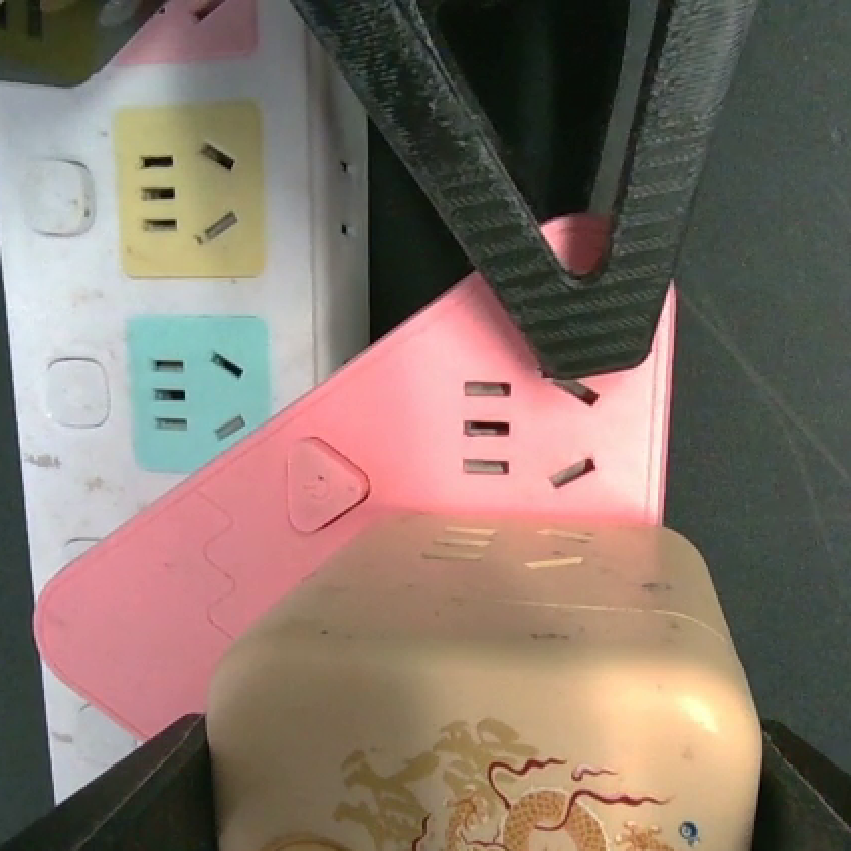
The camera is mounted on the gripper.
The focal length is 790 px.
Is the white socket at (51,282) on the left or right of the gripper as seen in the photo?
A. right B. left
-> B
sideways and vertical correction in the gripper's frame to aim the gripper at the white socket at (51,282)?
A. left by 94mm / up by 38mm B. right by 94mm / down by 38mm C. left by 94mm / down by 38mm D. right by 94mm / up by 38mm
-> A
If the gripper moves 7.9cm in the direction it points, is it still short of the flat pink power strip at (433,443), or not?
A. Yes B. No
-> B
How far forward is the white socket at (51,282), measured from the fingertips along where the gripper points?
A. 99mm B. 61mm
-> A
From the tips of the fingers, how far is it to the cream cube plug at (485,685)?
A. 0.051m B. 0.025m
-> B
